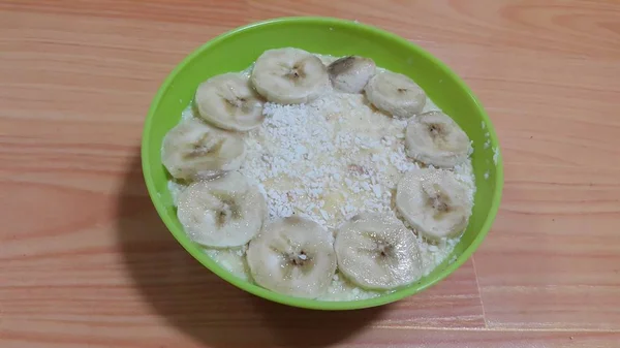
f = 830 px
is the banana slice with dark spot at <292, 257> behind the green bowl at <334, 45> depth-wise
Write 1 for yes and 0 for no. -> 0
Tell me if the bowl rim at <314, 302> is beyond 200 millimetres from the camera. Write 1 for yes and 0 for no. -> 1
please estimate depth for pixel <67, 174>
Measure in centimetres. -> 36.4 centimetres.
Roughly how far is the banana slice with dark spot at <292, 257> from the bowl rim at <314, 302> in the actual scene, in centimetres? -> 2.3 centimetres.
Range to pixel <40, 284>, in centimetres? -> 33.5 centimetres.
